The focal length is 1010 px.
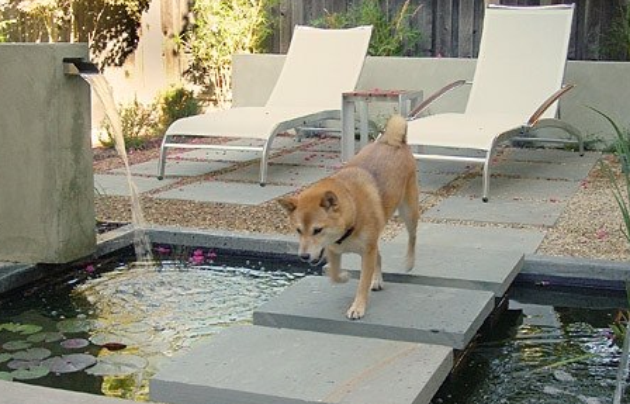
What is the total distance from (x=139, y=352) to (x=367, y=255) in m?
0.88

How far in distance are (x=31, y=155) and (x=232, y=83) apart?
5243 mm

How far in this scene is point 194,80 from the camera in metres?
11.0

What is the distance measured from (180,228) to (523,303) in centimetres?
188

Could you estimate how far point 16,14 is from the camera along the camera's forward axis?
10654 mm

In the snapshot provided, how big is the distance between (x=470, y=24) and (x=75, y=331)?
695cm

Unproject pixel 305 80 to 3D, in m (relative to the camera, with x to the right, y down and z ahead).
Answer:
(-0.07, -0.97, 8.14)

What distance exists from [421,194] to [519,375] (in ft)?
10.1

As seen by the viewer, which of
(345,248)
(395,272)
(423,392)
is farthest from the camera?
(395,272)

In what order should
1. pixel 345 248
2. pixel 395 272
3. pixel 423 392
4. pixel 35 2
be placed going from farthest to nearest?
1. pixel 35 2
2. pixel 395 272
3. pixel 345 248
4. pixel 423 392

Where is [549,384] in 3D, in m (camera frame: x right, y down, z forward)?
(0.75, 0.59, 3.28)

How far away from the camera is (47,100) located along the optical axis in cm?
439

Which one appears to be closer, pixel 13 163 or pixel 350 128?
pixel 13 163

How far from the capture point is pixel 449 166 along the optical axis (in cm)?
759

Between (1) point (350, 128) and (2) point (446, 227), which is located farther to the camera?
(1) point (350, 128)

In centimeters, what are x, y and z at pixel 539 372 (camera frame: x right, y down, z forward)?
(75, 57, 340)

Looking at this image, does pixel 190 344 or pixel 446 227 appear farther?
pixel 446 227

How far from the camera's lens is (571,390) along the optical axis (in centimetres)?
323

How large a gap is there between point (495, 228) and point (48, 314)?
2.37 metres

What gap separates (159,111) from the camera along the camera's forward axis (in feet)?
33.9

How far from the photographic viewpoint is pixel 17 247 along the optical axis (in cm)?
458

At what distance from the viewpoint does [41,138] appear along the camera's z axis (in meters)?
4.43

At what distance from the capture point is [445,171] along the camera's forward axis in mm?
7396
